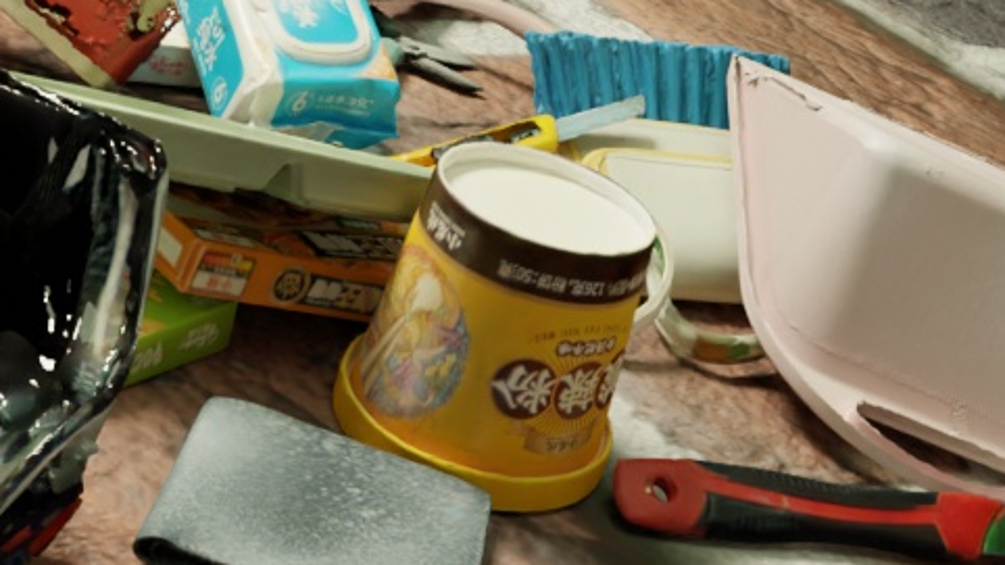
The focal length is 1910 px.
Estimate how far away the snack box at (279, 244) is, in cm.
84.1
